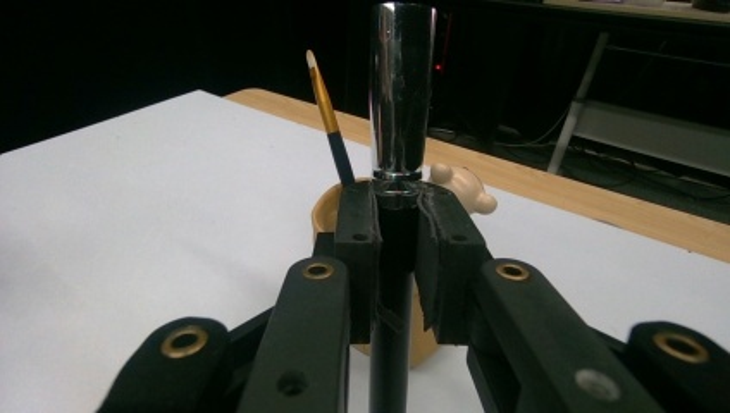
<question>Determine whether the pencil-like brush at x=327, y=110 is positioned at a distance of less than 0.09 m from the camera.</question>
<answer>No.</answer>
<question>Which is the more faraway one, the spot at x=221, y=228 or the spot at x=200, y=157?</question>
<answer>The spot at x=200, y=157.</answer>
<question>Depth estimate for the spot at x=386, y=365, please. [m]</question>
<answer>About 0.099 m.</answer>
<question>Estimate the camera's range to the spot at x=605, y=135. [m]</question>
<answer>About 1.422 m.</answer>
<question>please estimate depth for the spot at x=551, y=240
[m]</question>
<answer>About 0.293 m.</answer>
